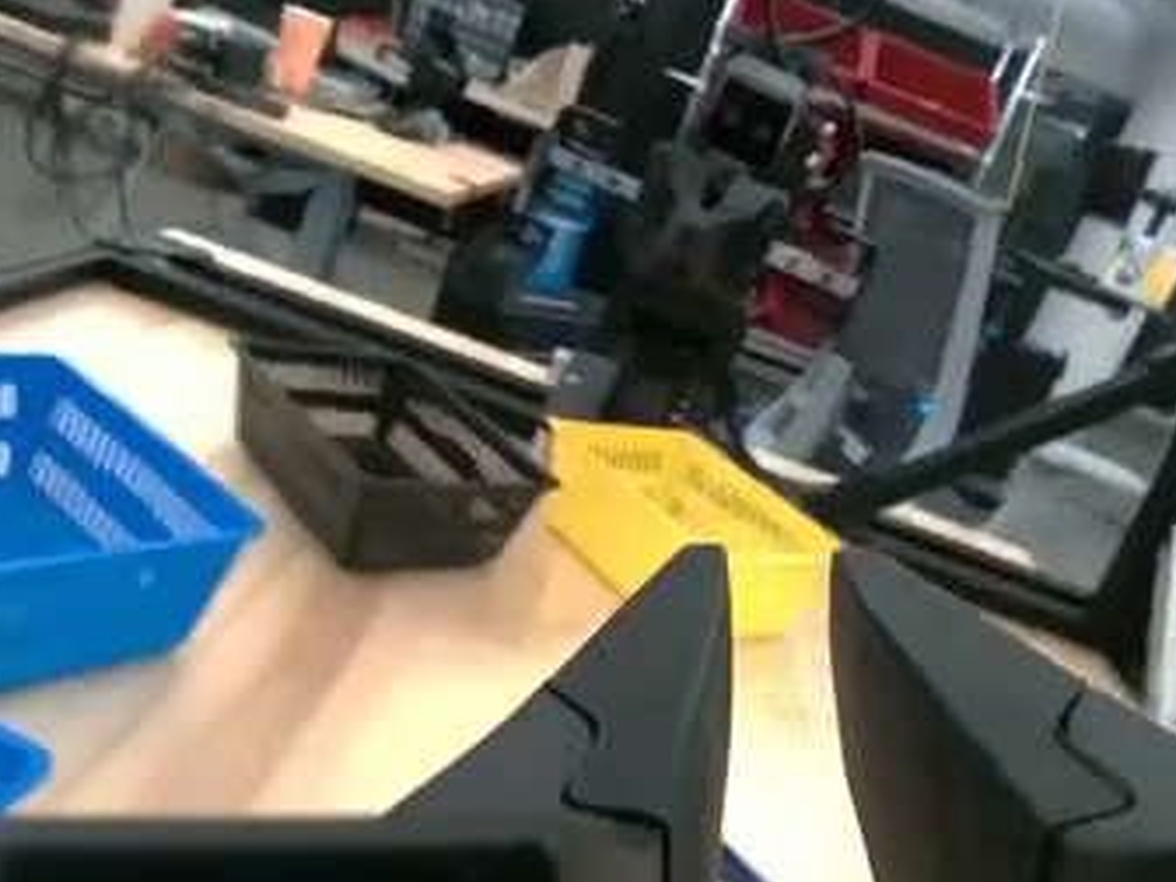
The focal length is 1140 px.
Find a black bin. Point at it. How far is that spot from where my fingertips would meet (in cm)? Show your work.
Where the fingertips would meet: at (786, 608), depth ≈ 11.0 cm
Black bin: at (365, 400), depth ≈ 64.5 cm
Ahead = object depth − fingertip depth = 64.5 − 11.0 = 53.5 cm
Right of the fingertips ≈ -18.9 cm
Down from the fingertips ≈ -2.4 cm
Distance = √(ahead² + right² + down²) = √(53.5² + (-18.9)² + (-2.4)²) = 56.8 cm
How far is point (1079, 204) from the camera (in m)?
3.943
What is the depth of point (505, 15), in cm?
430.1
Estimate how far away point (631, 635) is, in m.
0.085
